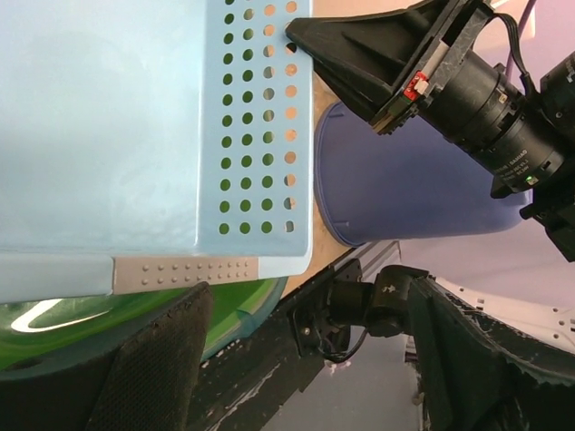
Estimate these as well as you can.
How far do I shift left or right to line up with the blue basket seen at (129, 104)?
left by 11.4 centimetres
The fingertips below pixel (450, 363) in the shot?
no
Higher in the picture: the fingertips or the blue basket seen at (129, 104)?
the blue basket seen at (129, 104)
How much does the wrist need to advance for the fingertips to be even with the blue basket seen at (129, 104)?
approx. 12.2 centimetres
